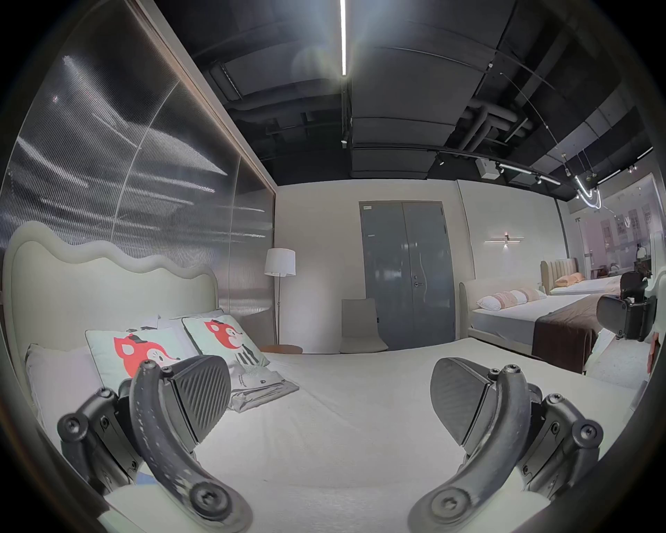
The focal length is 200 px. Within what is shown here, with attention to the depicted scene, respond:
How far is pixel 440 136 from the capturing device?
6.401 ft

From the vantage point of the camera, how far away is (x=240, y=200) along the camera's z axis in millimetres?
1990

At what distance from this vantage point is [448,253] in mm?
2816

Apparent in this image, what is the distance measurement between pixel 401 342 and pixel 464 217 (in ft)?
7.70

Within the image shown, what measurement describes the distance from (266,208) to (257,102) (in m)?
1.64

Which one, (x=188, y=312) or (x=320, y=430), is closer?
(x=320, y=430)

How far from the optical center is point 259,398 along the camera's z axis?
63.2 cm

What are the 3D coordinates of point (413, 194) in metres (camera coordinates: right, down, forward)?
(1.337, -1.198, 2.979)

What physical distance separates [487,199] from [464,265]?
4.882ft

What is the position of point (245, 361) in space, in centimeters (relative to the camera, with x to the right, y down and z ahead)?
(-44.2, 48.2, 86.1)

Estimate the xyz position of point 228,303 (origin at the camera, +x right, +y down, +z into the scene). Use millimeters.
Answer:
(-971, 345, 1650)

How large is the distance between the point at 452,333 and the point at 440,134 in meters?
2.90

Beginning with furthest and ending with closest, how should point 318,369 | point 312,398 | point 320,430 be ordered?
point 318,369 > point 312,398 > point 320,430

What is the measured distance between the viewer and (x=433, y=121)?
170.9cm

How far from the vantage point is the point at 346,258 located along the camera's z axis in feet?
9.53

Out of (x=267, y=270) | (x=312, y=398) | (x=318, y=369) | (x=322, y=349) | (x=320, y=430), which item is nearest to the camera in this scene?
(x=320, y=430)

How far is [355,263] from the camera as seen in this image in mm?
2886

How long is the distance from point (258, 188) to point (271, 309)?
1.70 meters

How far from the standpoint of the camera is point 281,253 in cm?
215.3

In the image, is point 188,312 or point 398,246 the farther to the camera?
point 398,246

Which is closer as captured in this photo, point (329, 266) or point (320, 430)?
point (320, 430)

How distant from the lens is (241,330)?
1.06 m

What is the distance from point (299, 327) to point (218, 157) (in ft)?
7.83
